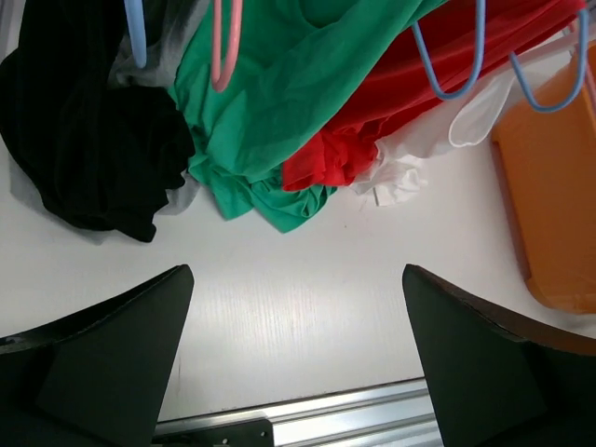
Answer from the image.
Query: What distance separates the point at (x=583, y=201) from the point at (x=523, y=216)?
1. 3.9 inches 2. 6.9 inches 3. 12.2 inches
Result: 1
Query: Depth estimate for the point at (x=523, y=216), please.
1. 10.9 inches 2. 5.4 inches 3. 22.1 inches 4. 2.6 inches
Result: 3
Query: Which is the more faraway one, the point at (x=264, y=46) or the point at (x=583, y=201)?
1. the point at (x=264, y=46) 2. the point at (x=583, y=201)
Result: 2
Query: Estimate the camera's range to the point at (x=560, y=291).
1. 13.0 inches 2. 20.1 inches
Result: 2
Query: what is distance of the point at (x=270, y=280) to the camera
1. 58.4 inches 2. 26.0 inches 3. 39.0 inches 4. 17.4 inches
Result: 4
